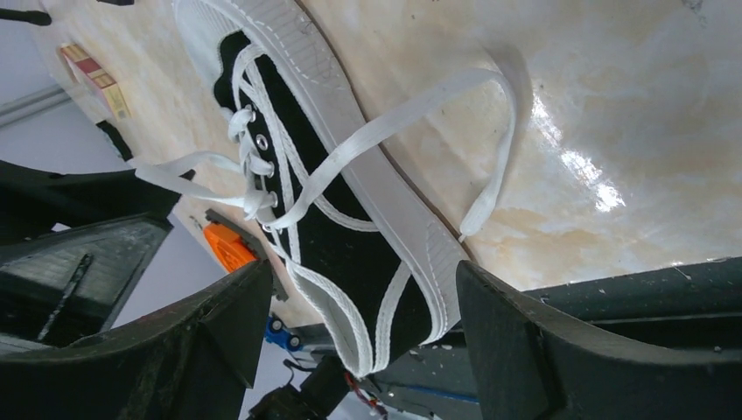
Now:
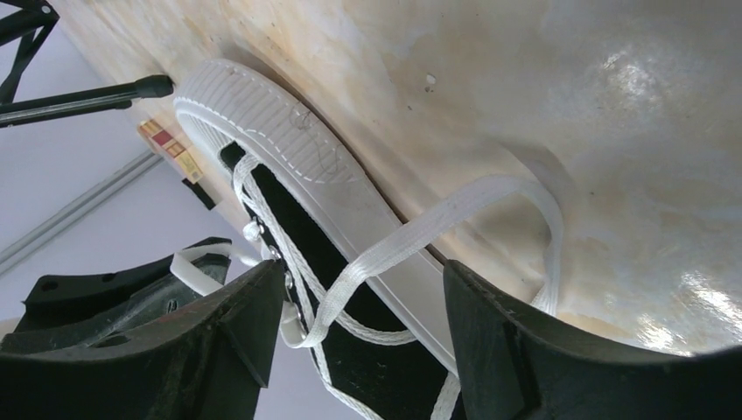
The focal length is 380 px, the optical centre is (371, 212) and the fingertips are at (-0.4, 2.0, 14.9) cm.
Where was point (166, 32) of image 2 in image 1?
out of view
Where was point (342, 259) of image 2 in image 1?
[324, 151]
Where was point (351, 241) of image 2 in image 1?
[333, 136]
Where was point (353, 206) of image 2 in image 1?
[338, 109]
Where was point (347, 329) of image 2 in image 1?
[323, 211]
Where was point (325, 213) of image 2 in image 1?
[316, 109]
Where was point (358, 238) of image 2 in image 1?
[339, 136]
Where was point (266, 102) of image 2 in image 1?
[275, 3]
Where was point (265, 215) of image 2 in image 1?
[262, 101]
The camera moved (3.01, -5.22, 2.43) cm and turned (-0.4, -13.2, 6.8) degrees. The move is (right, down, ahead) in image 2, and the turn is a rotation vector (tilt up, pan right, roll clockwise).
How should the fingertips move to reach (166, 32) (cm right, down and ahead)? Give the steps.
Match in image 1: out of view, so can't triangulate
Depth ≈ 24.5 cm
Right of the camera ≈ -13.4 cm
Down from the camera ≈ -11.8 cm
Offset = (right, down, depth) − fingertips = (-13.4, -11.8, 24.5) − (-0.4, 2.0, 14.9) = (-13.0, -13.8, 9.6) cm
Between the fingers? no
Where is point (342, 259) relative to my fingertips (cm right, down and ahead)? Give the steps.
Match in image 1: (324, 151)
Lens distortion: small
Corrected for the turn = (324, 151) rotated by (0.4, 13.2, -6.8) degrees = (405, 149)
Parallax in y = 149 − 259 = -110 px
Pixels from centre = 149 − 212 = -63 px
Depth = (focal length × move down − pixels from centre × move ahead) ÷ parallax = (380 × (-5.22) − (-63) × 2.43) ÷ (-110) = (-1983.6 − (-153.09)) ÷ (-110) = -1830.51 ÷ (-110) = 16.6 cm
Right of the camera = (x − centre x) × depth ÷ focal length = (342 − 371) × 16.6 ÷ 380 = -1.3 cm
Down from the camera = (y − centre y) × depth ÷ focal length = (259 − 212) × 16.6 ÷ 380 = 2.1 cm
Offset = (right, down, depth) − fingertips = (-1.3, 2.1, 16.6) − (-0.4, 2.0, 14.9) = (-0.9, 0.1, 1.7) cm
Between the fingers? maybe
